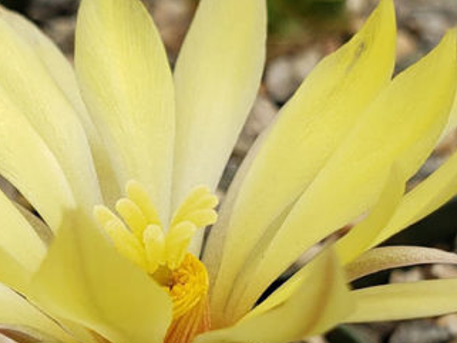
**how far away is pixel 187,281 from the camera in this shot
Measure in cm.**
14 centimetres.

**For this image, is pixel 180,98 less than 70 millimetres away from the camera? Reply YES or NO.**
NO.

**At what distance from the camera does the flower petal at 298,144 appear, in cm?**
14 centimetres.

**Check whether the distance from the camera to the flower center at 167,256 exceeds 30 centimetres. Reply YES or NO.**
NO.

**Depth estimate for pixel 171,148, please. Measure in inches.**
6 inches.

